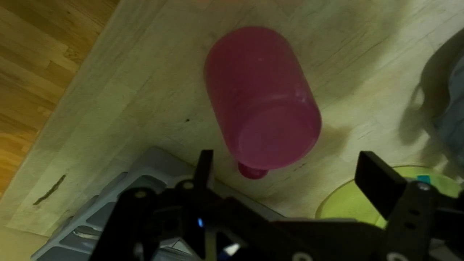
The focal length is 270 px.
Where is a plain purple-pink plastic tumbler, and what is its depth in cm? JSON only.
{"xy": [266, 111], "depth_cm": 14.1}
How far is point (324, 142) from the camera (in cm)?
28.4
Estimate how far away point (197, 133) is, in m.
0.26
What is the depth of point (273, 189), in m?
0.34
